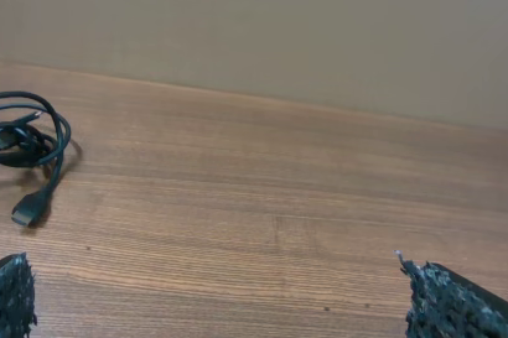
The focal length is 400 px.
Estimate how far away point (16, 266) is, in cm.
8.8
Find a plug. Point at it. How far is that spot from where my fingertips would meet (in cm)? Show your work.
Where the fingertips would meet: pixel (226, 279), depth ≈ 9.5 cm
Plug: pixel (29, 209), depth ≈ 32.5 cm
Forward = object depth - fingertip depth = 32.5 - 9.5 = 23.0 cm
Right of the fingertips ≈ -16.3 cm
Down from the fingertips ≈ 2.5 cm
Straight-line distance = √(forward² + right² + down²) = √(23.0² + (-16.3)² + 2.5²) = 28.3 cm
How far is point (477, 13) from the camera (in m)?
0.58
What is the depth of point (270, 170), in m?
0.46
